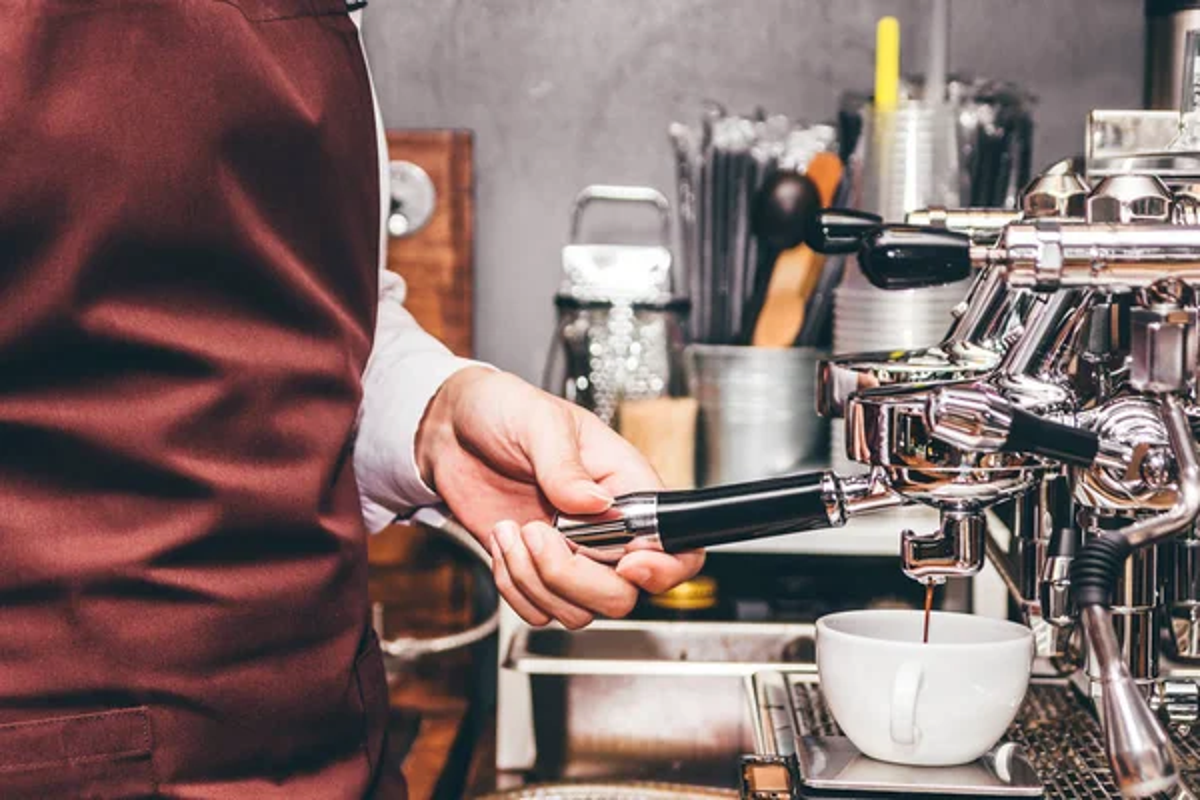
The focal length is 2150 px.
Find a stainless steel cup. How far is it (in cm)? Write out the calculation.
Position in the image: (755, 411)
Edge pixels: (729, 347), (781, 473)
Apparent size = √((781 - 729)² + (473 - 347)²) = 136 px
Physical size ≈ 9.1 cm
Distance from the camera = focal length · physical size / apparent size = 2150 · 9.1 / 136 = 143.9 cm
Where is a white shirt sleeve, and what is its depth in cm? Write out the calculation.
Position in the image: (397, 409)
Edge pixels: (385, 527), (403, 281)
Apparent size = √((403 - 385)² + (527 - 281)²) = 247 px
Physical size ≈ 13.4 cm
Distance from the camera = focal length · physical size / apparent size = 2150 · 13.4 / 247 = 116.6 cm
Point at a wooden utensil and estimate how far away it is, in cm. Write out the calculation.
Position in the image: (797, 271)
Edge pixels: (771, 347), (835, 155)
Apparent size = √((835 - 771)² + (347 - 155)²) = 202 px
Physical size ≈ 13.9 cm
Distance from the camera = focal length · physical size / apparent size = 2150 · 13.9 / 202 = 147.9 cm
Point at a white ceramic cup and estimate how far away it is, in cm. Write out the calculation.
Position in the image: (923, 683)
Edge pixels: (821, 675), (1025, 691)
Apparent size = √((1025 - 821)² + (691 - 675)²) = 205 px
Physical size ≈ 9.5 cm
Distance from the camera = focal length · physical size / apparent size = 2150 · 9.5 / 205 = 99.6 cm
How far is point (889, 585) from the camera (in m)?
1.403
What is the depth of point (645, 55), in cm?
163.3
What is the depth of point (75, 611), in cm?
99.0
